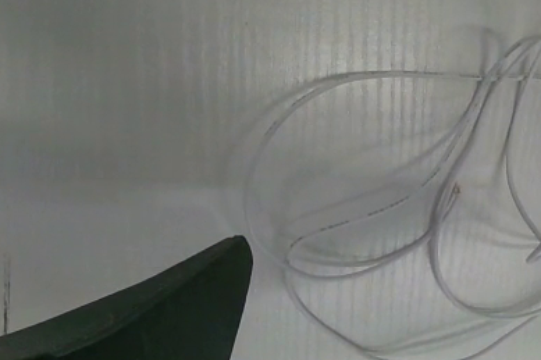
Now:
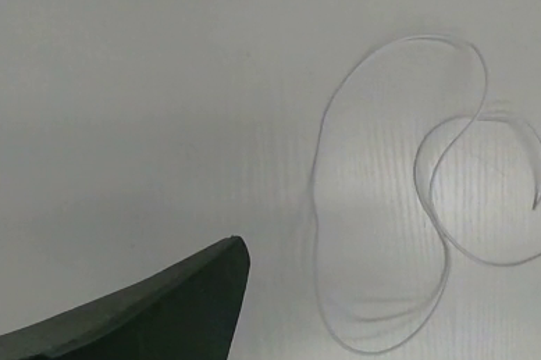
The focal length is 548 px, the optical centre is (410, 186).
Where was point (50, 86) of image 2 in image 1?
out of view
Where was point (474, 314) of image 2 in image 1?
[463, 226]
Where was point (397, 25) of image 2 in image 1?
out of view
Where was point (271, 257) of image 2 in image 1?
[100, 78]
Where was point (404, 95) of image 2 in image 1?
out of view
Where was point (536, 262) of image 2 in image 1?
out of view
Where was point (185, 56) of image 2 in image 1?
out of view
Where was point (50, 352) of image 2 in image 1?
on the gripper
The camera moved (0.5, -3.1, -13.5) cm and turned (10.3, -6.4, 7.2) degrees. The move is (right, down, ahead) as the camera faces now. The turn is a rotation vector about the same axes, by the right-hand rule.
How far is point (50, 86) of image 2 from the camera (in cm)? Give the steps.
Same point in image 1: out of view, so can't triangulate
Depth ≈ 27.5 cm
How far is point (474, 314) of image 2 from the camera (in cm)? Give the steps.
Same point in image 1: (463, 226)
Lens distortion: small
Without the rotation = (463, 226) rotated by (-10.3, 6.4, -7.2) degrees = (539, 318)
Disparity in x = 539 - 474 = 65 px
Pixels from centre = 539 - 410 = 129 px
Depth = (focal length * move right - pixels from centre * move ahead) / disparity = (548 * 0.5 - 129 * (-13.5)) / 65 = (274 - (-1741.5)) / 65 = 2015.5 / 65 = 31.0 cm
